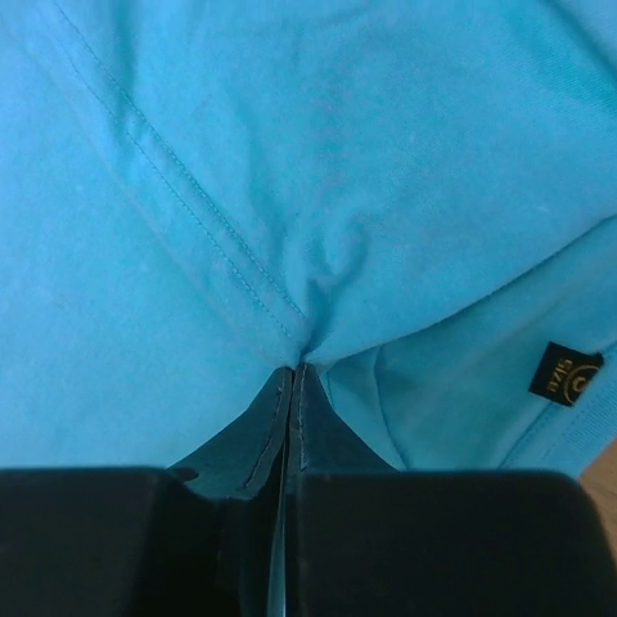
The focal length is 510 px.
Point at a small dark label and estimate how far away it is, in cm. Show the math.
Location: (566, 372)
Edge pixels: (555, 401), (576, 351)
Apparent size = √((576 − 555)² + (401 − 351)²) = 54 px
True size ≈ 1.7 cm
Depth = focal length × true size ÷ apparent size = 510 × 1.7 ÷ 54 = 16.1 cm
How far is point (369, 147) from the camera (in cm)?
14.5
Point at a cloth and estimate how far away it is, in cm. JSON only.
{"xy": [166, 202], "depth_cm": 15.7}
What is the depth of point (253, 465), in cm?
7.8
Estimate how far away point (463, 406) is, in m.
0.16
